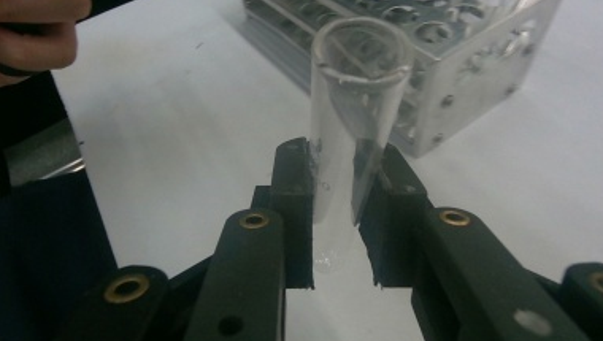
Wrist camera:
1. Could you figure out which of point 300,208 and point 424,126 is farther away? Tell me briefly.
Point 424,126 is deeper.
2. How far is point 376,10 away from point 499,145? Tell me briefly.
Roughly 11.3 centimetres in a straight line.
3. Compute the depth of point 600,267 in camera coordinates. Tell me briefly.
Roughly 6.1 centimetres.
4. Between point 268,116 and point 499,145, what's closest to the camera? Tell me briefly.
Point 499,145 is the nearer one.
5. Between point 600,267 and point 424,126, how far is it? Tell me briefly.
The distance is about 14.4 centimetres.
